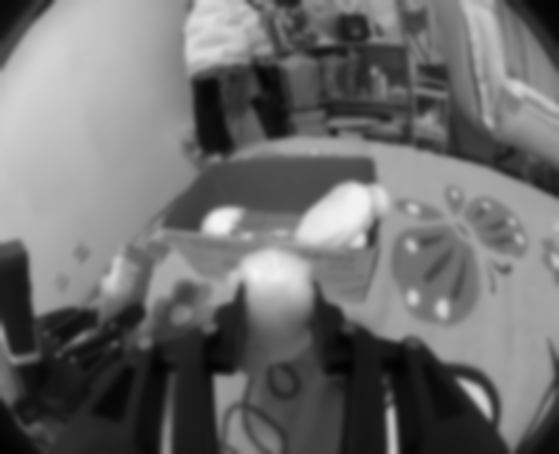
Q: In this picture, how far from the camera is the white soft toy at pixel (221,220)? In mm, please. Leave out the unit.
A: 255
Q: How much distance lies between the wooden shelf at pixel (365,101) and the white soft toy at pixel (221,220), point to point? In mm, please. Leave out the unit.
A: 1084
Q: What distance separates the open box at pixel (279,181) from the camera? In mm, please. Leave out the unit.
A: 316
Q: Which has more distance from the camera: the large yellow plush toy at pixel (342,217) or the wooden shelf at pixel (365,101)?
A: wooden shelf
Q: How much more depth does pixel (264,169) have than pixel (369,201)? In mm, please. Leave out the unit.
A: 137
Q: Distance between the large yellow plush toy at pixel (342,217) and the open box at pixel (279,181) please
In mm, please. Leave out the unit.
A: 167
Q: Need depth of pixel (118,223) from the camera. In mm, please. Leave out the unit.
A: 955
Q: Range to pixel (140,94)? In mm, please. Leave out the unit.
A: 831
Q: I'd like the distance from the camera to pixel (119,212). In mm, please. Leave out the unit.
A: 953
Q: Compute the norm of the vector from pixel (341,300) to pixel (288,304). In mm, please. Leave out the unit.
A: 170
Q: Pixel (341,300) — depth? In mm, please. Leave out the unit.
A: 241
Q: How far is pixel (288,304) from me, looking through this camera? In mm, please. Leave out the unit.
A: 95
